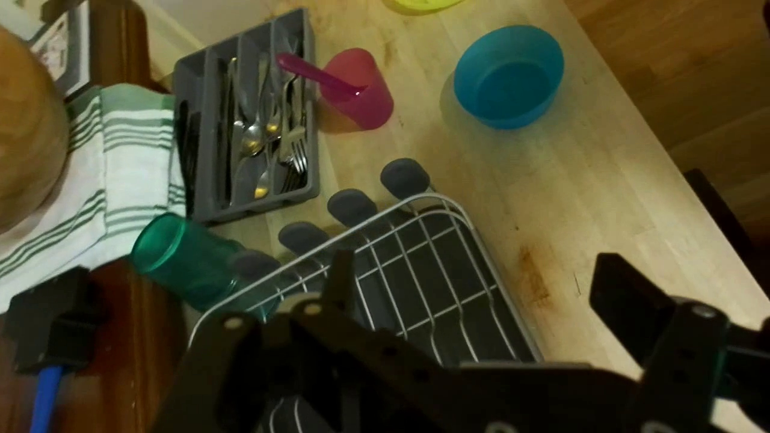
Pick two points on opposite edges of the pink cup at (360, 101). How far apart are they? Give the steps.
True size: about 10.2 cm
Edges: (336, 54), (374, 129)
Size in pixels = sqrt((374 - 336)^2 + (129 - 54)^2) = 84 px
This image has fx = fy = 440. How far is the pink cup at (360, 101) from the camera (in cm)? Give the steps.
Distance from the camera = focal length * true size / size in pixels = 440 * 10.2 / 84 = 53.4 cm
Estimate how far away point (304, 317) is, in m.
0.110
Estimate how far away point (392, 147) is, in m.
0.574
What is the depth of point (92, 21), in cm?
63.5
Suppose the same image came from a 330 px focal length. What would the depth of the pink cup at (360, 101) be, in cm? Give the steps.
Distance from the camera = focal length * true size / size in pixels = 330 * 10.2 / 84 = 40.1 cm
